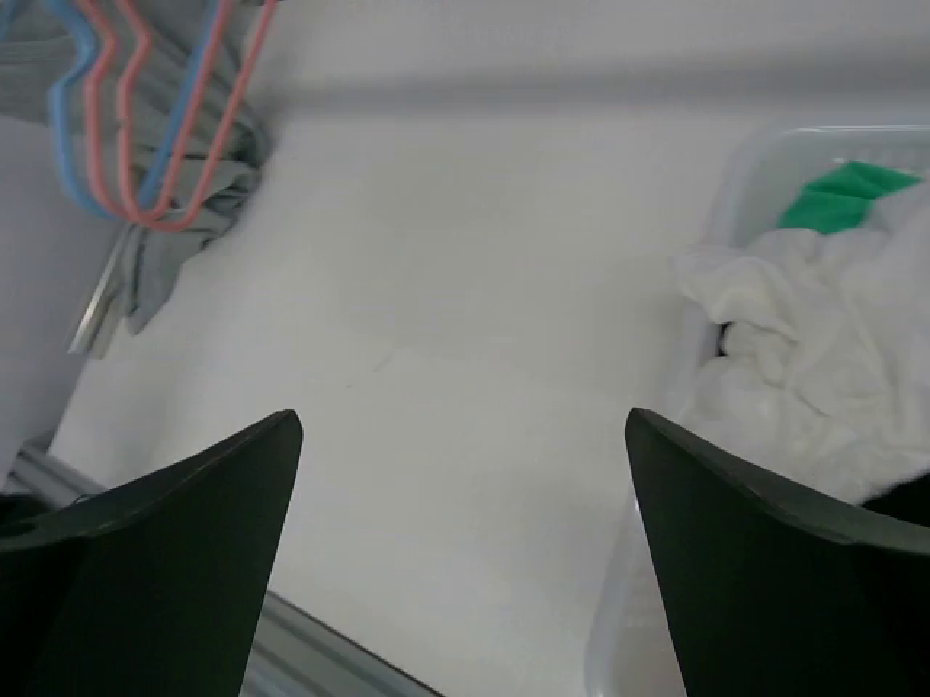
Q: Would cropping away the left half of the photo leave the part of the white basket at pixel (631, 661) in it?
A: yes
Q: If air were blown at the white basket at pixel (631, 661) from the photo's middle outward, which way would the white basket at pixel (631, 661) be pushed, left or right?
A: right
